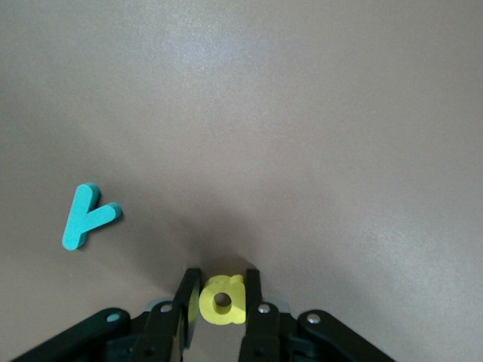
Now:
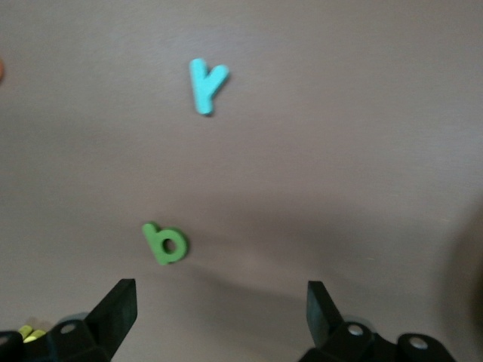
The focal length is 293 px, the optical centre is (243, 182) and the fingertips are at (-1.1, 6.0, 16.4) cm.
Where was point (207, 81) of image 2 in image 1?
[88, 215]
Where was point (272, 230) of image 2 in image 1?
out of view
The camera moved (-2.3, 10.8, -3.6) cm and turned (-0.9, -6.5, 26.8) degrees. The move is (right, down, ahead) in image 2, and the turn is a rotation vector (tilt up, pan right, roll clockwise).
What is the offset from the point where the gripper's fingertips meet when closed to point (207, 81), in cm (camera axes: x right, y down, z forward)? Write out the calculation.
In image 1: (88, 215)
Lens distortion: small
Corrected for the turn = (88, 215) rotated by (0.9, 6.5, -26.8) degrees = (156, 265)
Parallax in y = 265 − 81 = 184 px
Pixels from centre = 265 − 182 = 83 px
Depth = (focal length × move down − pixels from centre × move ahead) ÷ parallax = (293 × 10.8 − 83 × (-3.6)) ÷ 184 = (3164.4 − (-298.8)) ÷ 184 = 3463.2 ÷ 184 = 18.8 cm
Right of the camera = (x − centre x) × depth ÷ focal length = (207 − 243) × 18.8 ÷ 293 = -2.3 cm
Down from the camera = (y − centre y) × depth ÷ focal length = (81 − 182) × 18.8 ÷ 293 = -6.5 cm
From the fingertips = (right, down, depth) − fingertips = (-2.3, -6.5, 18.8) − (-1.1, 6.0, 16.4) = (-1.2, -12.5, 2.4) cm
Between the fingers? no
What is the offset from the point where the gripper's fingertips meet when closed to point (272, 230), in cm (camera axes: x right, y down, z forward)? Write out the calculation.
In image 1: out of view, so can't triangulate
Depth ≈ 20.7 cm
Right of the camera = (x − centre x) × depth ÷ focal length = (272 − 243) × 20.7 ÷ 293 = 2.0 cm
Down from the camera = (y − centre y) × depth ÷ focal length = (230 − 182) × 20.7 ÷ 293 = 3.4 cm
From the fingertips = (right, down, depth) − fingertips = (2.0, 3.4, 20.7) − (-1.1, 6.0, 16.4) = (3.1, -2.6, 4.3) cm
Between the fingers? no
